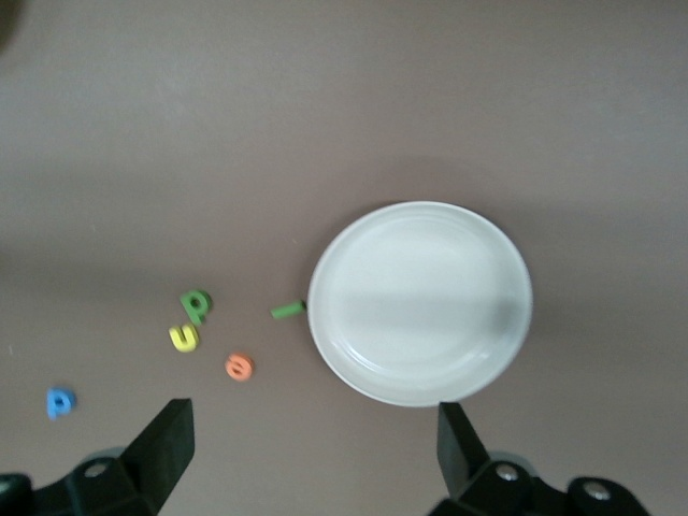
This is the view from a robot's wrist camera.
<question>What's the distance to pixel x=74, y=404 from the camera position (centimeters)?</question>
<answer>45.1 cm</answer>
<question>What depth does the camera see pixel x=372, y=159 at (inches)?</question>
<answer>14.3 in</answer>
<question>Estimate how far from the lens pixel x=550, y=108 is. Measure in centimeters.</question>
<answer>34.3 cm</answer>
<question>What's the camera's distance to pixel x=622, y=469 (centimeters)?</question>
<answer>42.4 cm</answer>
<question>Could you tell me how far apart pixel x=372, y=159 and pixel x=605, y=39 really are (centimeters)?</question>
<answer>20.7 cm</answer>
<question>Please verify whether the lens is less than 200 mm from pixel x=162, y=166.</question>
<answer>no</answer>
